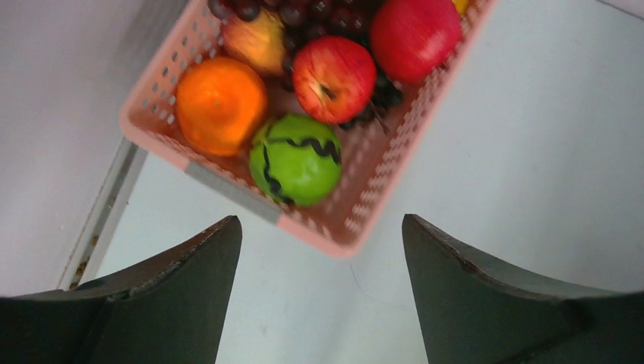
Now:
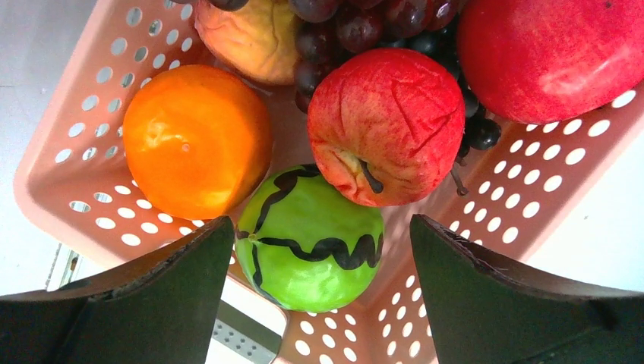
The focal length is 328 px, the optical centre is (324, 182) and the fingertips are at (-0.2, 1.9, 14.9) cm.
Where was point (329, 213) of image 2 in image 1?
[308, 126]
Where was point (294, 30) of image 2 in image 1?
[280, 36]
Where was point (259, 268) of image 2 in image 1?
[268, 160]
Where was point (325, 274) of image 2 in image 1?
[308, 159]
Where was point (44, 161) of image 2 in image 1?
[138, 102]
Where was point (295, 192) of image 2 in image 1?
[287, 118]
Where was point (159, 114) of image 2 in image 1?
[204, 81]
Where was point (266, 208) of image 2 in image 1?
[270, 127]
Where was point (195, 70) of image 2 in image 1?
[224, 58]
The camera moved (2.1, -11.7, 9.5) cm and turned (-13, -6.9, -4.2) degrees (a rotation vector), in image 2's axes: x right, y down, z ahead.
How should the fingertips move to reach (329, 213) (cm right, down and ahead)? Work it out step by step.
In image 1: (308, 126)
Lens distortion: small
Without the rotation = (308, 126) rotated by (13, 6.9, 4.2) degrees = (355, 45)
Disparity in y = 45 - 213 = -168 px
Pixels from centre = 45 - 182 = -137 px
Depth = (focal length * move down - pixels from centre * move ahead) / disparity = (328 * (-11.7) - (-137) * 9.5) / (-168) = (-3837.6 - (-1301.5)) / (-168) = -2536.1 / (-168) = 15.1 cm
Right of the camera = (x - centre x) * depth / focal length = (329 - 324) * 15.1 / 328 = 0.2 cm
Down from the camera = (y - centre y) * depth / focal length = (213 - 182) * 15.1 / 328 = 1.4 cm
From the fingertips = (right, down, depth) - fingertips = (0.2, 1.4, 15.1) - (-0.2, 1.9, 14.9) = (0.4, -0.5, 0.2) cm
Between the fingers? yes
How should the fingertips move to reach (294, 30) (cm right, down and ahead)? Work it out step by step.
In image 1: (280, 36)
Lens distortion: small
Without the rotation = (280, 36) rotated by (13, 6.9, 4.2) degrees = (332, -65)
Disparity in y = -65 - 30 = -95 px
Pixels from centre = -65 - 182 = -247 px
Depth = (focal length * move down - pixels from centre * move ahead) / disparity = (328 * (-11.7) - (-247) * 9.5) / (-95) = (-3837.6 - (-2346.5)) / (-95) = -1491.1 / (-95) = 15.7 cm
Right of the camera = (x - centre x) * depth / focal length = (294 - 324) * 15.7 / 328 = -1.4 cm
Down from the camera = (y - centre y) * depth / focal length = (30 - 182) * 15.7 / 328 = -7.3 cm
From the fingertips = (right, down, depth) - fingertips = (-1.4, -7.3, 15.7) - (-0.2, 1.9, 14.9) = (-1.2, -9.2, 0.8) cm
Between the fingers? no
